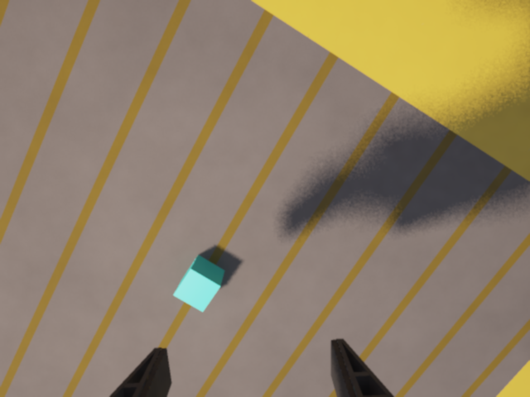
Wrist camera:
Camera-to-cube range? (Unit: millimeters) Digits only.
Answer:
196
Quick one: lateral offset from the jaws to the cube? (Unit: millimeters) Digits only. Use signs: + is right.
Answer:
-36
